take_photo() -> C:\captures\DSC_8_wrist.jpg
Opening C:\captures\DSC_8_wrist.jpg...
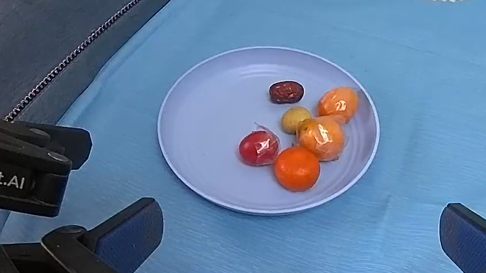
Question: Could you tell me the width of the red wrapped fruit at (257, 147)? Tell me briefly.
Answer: About 36 millimetres across.

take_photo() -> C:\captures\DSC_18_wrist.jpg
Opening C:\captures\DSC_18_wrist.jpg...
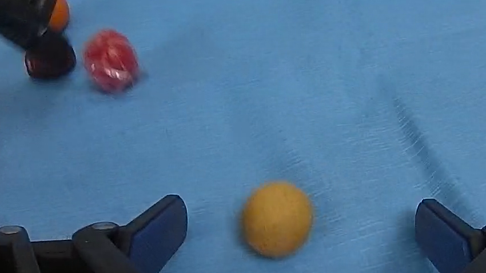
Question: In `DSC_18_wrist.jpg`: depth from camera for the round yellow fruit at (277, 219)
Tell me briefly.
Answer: It's roughly 138 millimetres from the lens.

